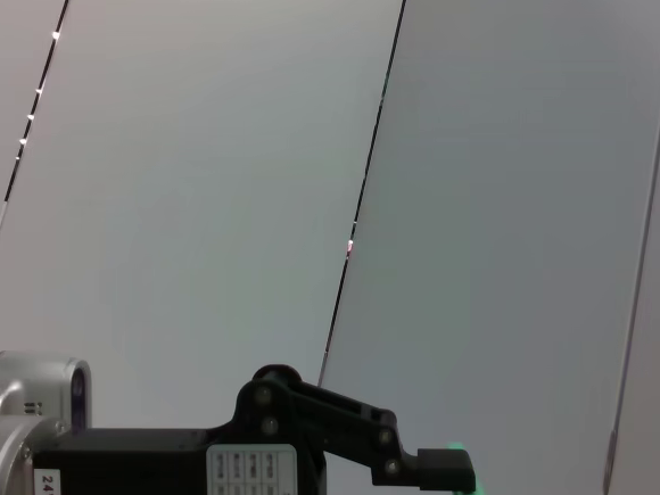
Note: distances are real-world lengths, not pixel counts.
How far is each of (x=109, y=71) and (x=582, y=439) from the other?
593 millimetres

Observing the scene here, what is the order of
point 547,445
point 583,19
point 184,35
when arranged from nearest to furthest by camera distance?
1. point 547,445
2. point 583,19
3. point 184,35

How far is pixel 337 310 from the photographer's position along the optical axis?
0.885 metres

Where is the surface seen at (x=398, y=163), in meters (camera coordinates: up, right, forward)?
(0.106, 0.087, 0.868)

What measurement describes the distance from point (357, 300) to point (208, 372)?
201 mm

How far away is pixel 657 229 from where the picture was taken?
22.58 inches

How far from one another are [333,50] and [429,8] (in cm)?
13.9

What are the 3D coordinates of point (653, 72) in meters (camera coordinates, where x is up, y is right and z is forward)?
(0.156, 0.287, 0.617)

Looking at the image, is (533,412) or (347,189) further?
(347,189)

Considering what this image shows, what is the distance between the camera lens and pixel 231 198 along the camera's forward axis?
0.816m

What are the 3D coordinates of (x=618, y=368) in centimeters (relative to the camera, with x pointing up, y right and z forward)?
(-9.9, 23.5, 56.6)

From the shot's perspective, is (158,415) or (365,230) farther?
(365,230)

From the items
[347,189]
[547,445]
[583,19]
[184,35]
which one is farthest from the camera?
[347,189]

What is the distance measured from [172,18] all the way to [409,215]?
353 mm

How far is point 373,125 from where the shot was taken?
919 mm

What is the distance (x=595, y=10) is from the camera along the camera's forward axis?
27.12 inches

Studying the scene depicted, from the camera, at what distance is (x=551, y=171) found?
0.675 meters

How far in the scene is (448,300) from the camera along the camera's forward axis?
0.736m

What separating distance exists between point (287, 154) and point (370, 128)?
0.131m

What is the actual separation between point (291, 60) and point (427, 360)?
40.3cm

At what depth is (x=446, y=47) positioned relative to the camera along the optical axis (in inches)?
33.73

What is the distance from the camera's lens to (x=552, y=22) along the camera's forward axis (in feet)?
2.391

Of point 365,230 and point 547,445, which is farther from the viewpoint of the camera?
point 365,230
